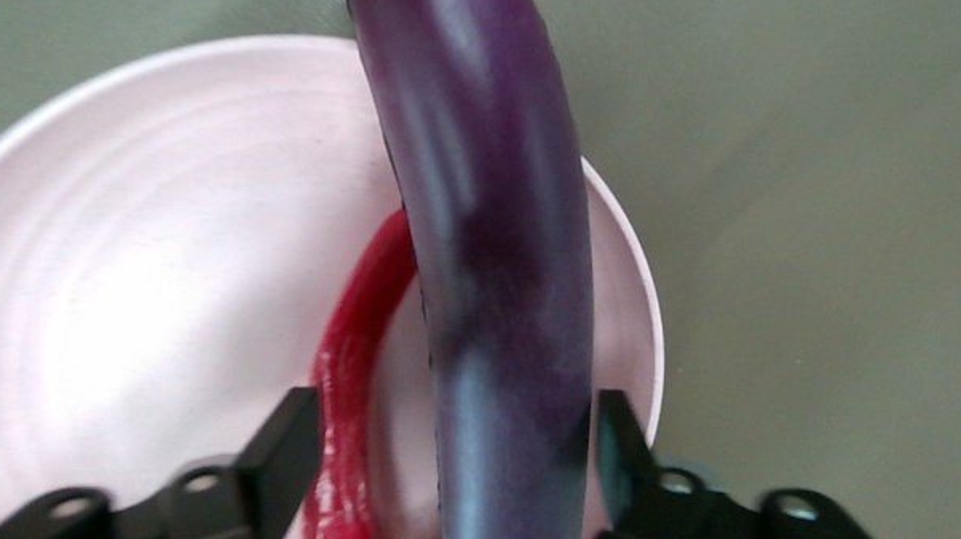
**does the gripper need to shift right to line up with the round pink matte plate at pixel (182,209)
Answer yes or no.**
no

**in my own camera frame should I move up or down so I'm pointing straight at the round pink matte plate at pixel (182,209)**
up

**Determine if the thin red chili pepper at pixel (339,507) is positioned left of the end effector. Answer yes or no.**
yes

**What two moves in the plane normal to the approach direction would put the TCP in line with the long glossy purple eggplant at pixel (463,70)? I need it in inches. Round it. Say it as you would aloud.**
right zero inches, up three inches

**Find the depth of the long glossy purple eggplant at pixel (463,70). I need it in inches. Round it. Say it as you would aloud.**
four inches

**Estimate the distance between the camera and the thin red chili pepper at pixel (339,507). I need it in inches. Round it. Say it as you would aloud.**
six inches

